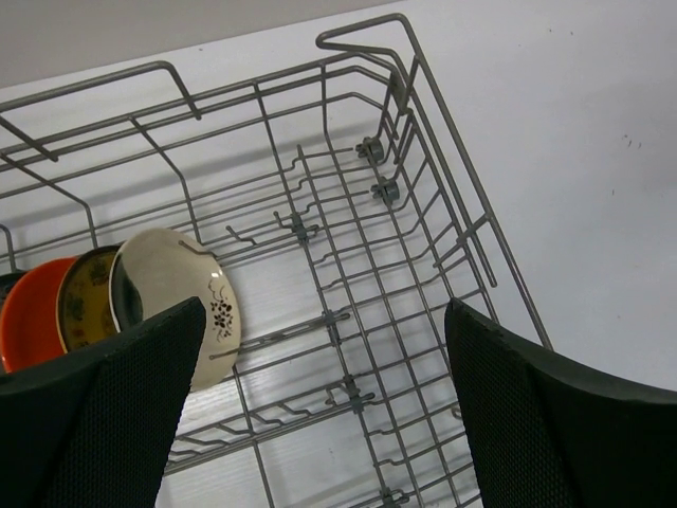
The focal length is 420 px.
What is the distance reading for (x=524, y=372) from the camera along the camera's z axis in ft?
0.280

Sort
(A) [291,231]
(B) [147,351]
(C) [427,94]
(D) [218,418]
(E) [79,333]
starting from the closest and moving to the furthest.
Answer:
(B) [147,351] → (E) [79,333] → (D) [218,418] → (A) [291,231] → (C) [427,94]

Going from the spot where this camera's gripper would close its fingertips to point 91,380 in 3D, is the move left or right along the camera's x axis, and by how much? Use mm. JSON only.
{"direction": "left", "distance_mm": 43}

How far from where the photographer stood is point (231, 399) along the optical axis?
0.439 metres

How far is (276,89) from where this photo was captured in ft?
1.230

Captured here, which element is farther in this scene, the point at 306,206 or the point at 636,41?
the point at 636,41

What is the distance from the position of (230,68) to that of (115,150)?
0.177m

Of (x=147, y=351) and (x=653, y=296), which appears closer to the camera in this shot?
(x=147, y=351)

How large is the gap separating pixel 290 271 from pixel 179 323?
353 millimetres

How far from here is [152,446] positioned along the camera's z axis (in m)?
0.107

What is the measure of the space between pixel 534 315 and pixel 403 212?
285mm

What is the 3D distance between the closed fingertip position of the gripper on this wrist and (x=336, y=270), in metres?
0.332

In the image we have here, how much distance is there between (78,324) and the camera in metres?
0.331

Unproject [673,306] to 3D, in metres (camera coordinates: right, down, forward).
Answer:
(0.410, 0.059, 0.503)

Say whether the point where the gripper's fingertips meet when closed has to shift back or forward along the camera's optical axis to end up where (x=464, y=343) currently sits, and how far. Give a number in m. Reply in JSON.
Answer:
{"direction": "back", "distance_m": 0.029}

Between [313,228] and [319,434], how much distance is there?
22.0 centimetres

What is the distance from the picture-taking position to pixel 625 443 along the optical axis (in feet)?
0.179

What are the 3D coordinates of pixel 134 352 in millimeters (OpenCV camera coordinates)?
(-49, 23, 99)

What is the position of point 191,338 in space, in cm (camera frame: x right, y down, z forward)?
(-4.8, 2.6, 13.6)

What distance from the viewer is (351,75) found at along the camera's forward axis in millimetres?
546

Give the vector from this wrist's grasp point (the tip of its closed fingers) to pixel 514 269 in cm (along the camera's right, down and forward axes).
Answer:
(11.0, -1.0, 9.6)

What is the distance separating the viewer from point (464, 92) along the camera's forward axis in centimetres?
55.3

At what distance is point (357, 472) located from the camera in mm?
431

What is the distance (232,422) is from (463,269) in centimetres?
31.1

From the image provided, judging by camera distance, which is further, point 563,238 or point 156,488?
point 563,238

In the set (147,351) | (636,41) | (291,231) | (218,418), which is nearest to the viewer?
(147,351)

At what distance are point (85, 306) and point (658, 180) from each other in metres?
0.680
